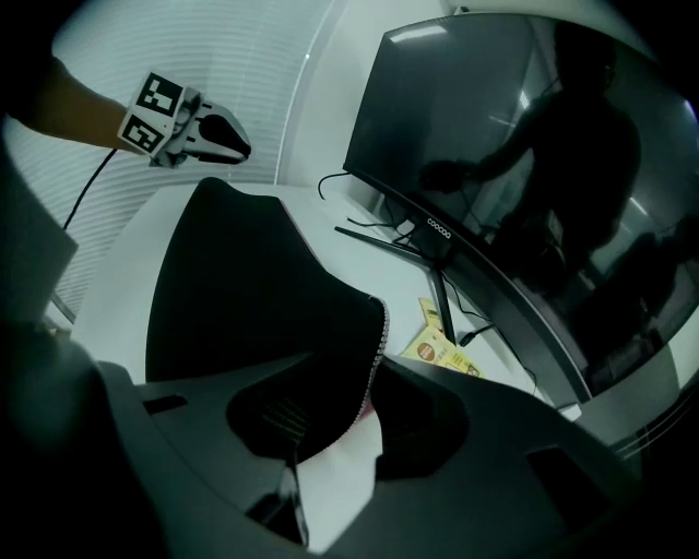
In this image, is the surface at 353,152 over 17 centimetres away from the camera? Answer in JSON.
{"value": true}
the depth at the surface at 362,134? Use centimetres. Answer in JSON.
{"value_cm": 30.3}
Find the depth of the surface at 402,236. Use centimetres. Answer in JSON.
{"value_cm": 38.5}
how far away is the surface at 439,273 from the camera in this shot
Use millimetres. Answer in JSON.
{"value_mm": 295}
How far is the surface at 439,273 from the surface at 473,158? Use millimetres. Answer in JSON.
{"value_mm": 202}
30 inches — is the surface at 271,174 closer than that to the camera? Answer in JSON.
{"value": true}
